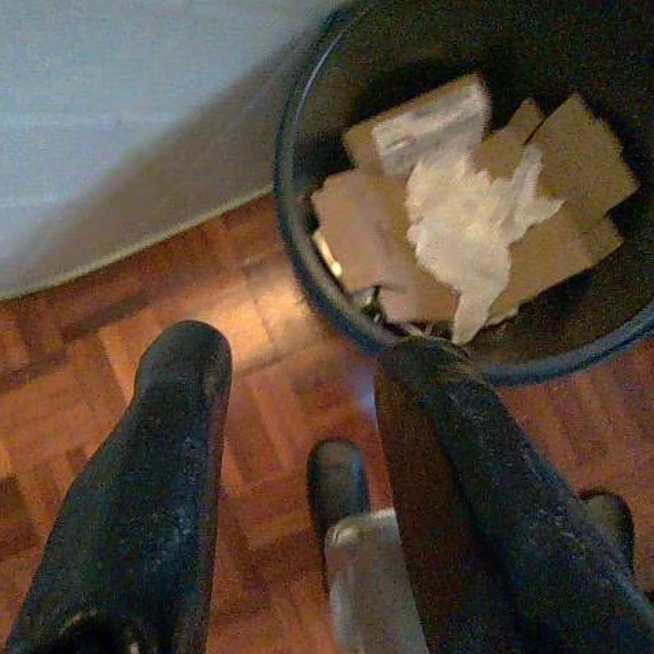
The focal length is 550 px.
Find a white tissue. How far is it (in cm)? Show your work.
Pixel: (468, 215)
Opposite edges: (419, 261), (558, 200)
Size in the image = √((558 − 419)² + (261 − 200)²) = 152 px
True size ≈ 12.5 cm
Depth = focal length × true size ÷ size in the image = 550 × 12.5 ÷ 152 = 45.2 cm
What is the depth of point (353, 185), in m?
0.480
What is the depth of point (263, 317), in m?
0.654
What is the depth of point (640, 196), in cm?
40.2
